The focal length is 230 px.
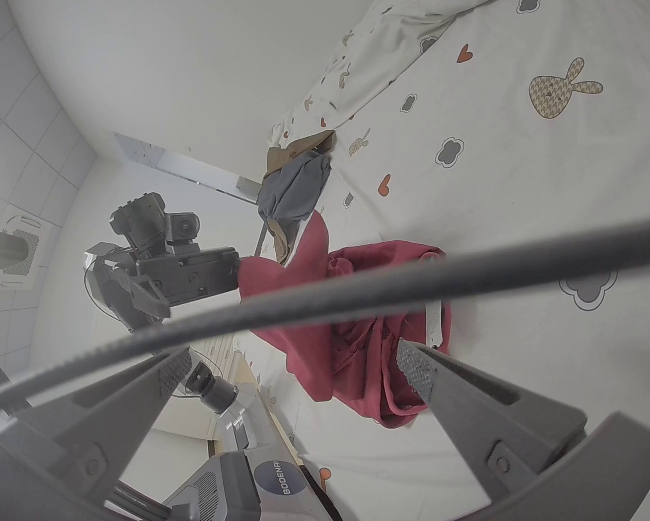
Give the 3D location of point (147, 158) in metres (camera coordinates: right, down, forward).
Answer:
(-2.767, -1.571, 2.810)

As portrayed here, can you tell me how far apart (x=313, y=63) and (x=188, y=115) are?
116.4cm

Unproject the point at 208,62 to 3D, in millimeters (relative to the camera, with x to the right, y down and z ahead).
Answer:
(-665, -1165, 984)

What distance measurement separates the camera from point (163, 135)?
174.0 centimetres

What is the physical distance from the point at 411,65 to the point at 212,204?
3208 mm

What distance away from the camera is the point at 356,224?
46.5 centimetres

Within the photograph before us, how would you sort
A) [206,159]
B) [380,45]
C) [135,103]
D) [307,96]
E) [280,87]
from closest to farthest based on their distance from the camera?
[380,45]
[307,96]
[280,87]
[135,103]
[206,159]

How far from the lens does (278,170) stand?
0.76 m

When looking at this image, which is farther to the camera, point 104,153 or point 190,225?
point 104,153

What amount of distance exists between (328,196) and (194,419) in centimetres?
299.1

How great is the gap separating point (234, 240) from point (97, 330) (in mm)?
2072

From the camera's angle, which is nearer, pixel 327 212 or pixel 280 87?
pixel 327 212

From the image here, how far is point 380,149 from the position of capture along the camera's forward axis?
0.46 metres

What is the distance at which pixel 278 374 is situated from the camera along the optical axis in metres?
0.57

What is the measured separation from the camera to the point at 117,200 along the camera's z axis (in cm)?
233.6

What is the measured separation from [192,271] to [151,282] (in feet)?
0.14

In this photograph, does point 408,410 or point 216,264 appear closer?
point 408,410

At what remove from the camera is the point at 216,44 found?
0.86 meters

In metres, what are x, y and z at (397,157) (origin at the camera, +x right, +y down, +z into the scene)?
(0.135, -0.183, 0.396)

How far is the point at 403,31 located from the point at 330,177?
1.414 ft

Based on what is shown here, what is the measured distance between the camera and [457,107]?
0.28 metres

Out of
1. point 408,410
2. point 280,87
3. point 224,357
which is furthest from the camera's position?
point 224,357

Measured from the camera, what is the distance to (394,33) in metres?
0.37
